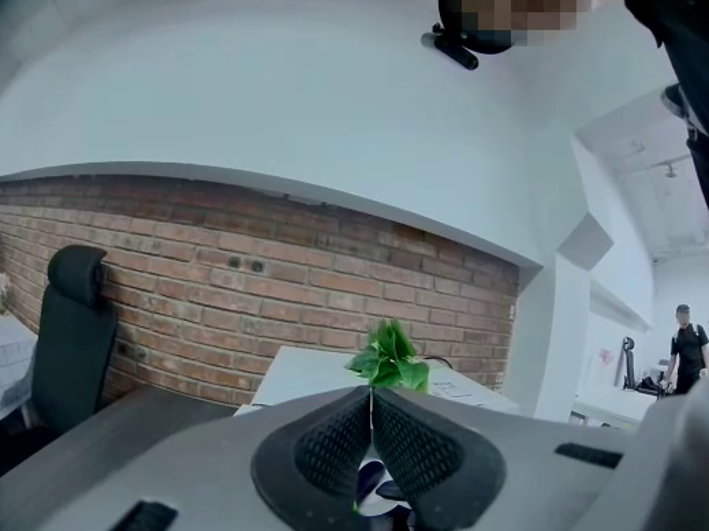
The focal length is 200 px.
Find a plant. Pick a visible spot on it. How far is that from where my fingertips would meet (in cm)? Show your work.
Where the fingertips would meet: at (385, 382), depth ≈ 11.0 cm
Plant: at (391, 356), depth ≈ 34.4 cm
Forward = object depth - fingertip depth = 34.4 - 11.0 = 23.4 cm
Right of the fingertips ≈ 2.7 cm
Down from the fingertips ≈ 6.7 cm
Distance = √(forward² + right² + down²) = √(23.4² + 2.7² + 6.7²) = 24.5 cm
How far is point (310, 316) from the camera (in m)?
0.602
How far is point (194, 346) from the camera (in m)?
0.491
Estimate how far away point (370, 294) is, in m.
0.661
